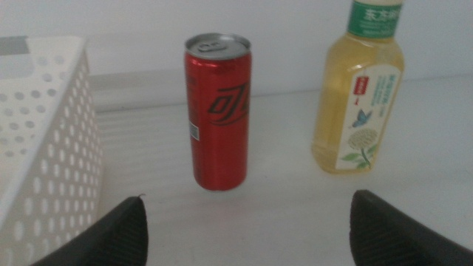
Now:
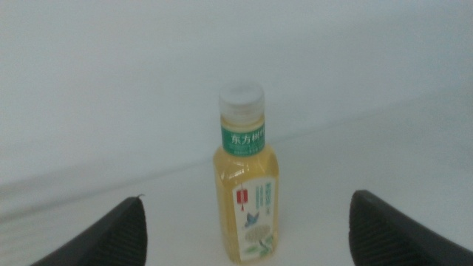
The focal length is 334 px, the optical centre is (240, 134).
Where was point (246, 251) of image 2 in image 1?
[344, 159]
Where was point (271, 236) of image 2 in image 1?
[375, 146]
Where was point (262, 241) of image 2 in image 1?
[364, 150]
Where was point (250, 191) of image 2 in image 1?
[371, 80]
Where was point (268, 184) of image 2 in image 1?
[392, 76]
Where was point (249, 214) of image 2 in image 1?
[361, 111]
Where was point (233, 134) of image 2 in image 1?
[369, 7]
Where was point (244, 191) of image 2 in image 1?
[366, 78]
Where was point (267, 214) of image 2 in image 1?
[380, 117]
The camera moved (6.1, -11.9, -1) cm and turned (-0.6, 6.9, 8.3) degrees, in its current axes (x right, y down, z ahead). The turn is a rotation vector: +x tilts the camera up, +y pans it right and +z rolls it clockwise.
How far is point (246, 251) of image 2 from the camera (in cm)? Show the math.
Same point in image 1: (344, 159)
Lens distortion: small
With the camera's turn undone = (344, 159) rotated by (0.6, -6.9, -8.3) degrees = (304, 143)
Parallax in y = 143 - 251 = -108 px
Pixels from centre = 143 - 134 = 9 px
Depth = (focal length * move down - pixels from centre * move ahead) / parallax = (334 * (-11.9) - 9 * (-1)) / (-108) = (-3974.6 - (-9)) / (-108) = -3965.6 / (-108) = 36.7 cm
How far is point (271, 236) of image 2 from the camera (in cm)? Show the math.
Same point in image 1: (375, 146)
Lens distortion: small
With the camera's turn undone = (375, 146) rotated by (0.6, -6.9, -8.3) degrees = (330, 126)
Parallax in y = 126 - 236 = -110 px
Pixels from centre = 126 - 134 = -8 px
Depth = (focal length * move down - pixels from centre * move ahead) / parallax = (334 * (-11.9) - (-8) * (-1)) / (-110) = (-3974.6 - 8) / (-110) = -3982.6 / (-110) = 36.2 cm
